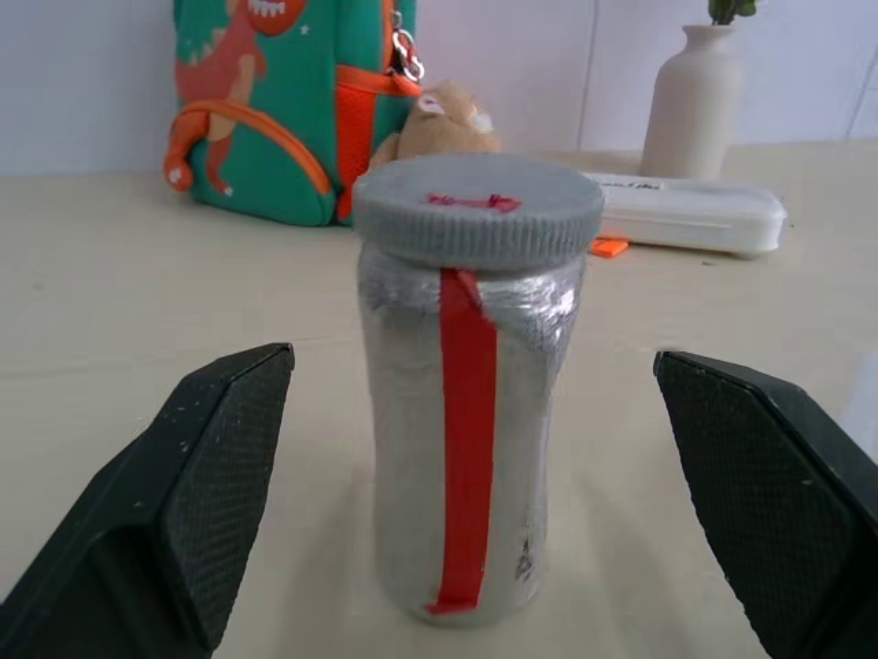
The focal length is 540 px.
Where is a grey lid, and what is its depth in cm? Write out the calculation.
Location: (419, 206)
Edge pixels: (354, 212), (601, 212)
Apparent size = 601 − 354 = 247 px
Physical size ≈ 4.2 cm
Distance from the camera = focal length × physical size ÷ apparent size = 540 × 4.2 ÷ 247 = 9.2 cm
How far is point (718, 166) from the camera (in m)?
0.546
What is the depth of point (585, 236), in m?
0.091
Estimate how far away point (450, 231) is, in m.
0.083
